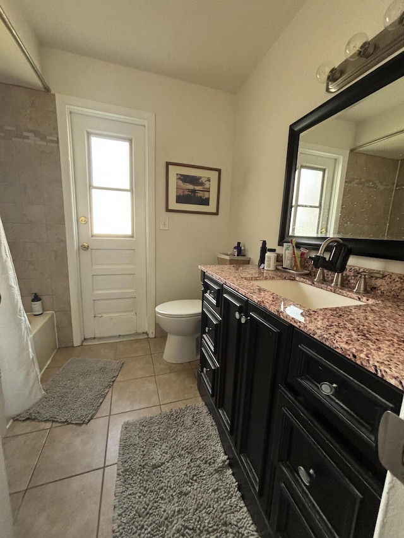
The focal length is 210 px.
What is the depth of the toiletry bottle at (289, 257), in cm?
132.4
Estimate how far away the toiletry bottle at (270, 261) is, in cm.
140.0
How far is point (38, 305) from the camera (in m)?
1.847
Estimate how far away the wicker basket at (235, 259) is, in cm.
185.9
